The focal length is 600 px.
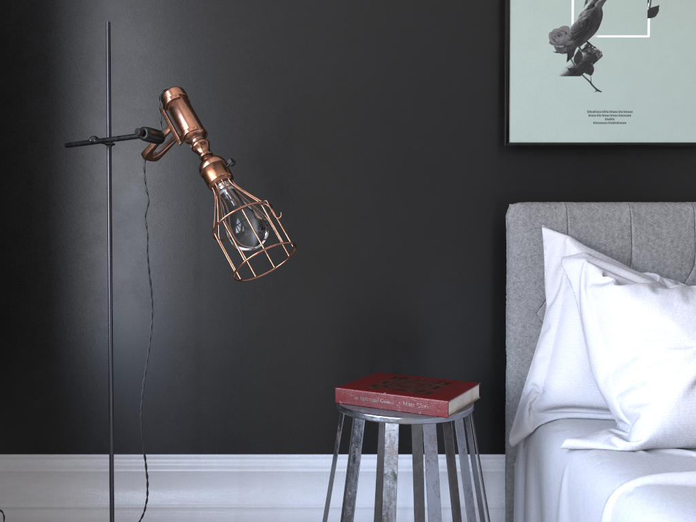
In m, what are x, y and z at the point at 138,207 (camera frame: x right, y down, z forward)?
(-0.81, -0.25, 2.34)

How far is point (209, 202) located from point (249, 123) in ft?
1.13

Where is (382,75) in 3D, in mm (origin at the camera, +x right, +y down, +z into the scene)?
(133, -762, 2328)

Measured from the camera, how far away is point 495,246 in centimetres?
234

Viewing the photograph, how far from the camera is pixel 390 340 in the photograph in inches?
92.5

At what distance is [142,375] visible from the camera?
7.72 feet

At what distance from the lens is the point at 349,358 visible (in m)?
2.35

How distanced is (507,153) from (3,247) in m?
1.99

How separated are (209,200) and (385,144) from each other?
2.34 ft

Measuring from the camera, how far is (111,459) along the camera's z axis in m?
1.79

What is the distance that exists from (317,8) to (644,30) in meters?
1.24

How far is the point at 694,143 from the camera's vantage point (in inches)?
89.7

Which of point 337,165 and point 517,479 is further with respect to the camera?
point 337,165

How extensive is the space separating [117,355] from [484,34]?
1.89 metres

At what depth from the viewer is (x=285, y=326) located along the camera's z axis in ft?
7.71

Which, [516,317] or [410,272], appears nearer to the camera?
[516,317]

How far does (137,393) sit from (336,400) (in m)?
1.00

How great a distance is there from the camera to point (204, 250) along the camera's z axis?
7.69ft

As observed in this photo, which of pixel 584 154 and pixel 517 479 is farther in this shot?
pixel 584 154

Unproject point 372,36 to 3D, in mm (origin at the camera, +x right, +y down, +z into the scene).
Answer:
(93, -913, 2325)

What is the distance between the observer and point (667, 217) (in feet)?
7.16
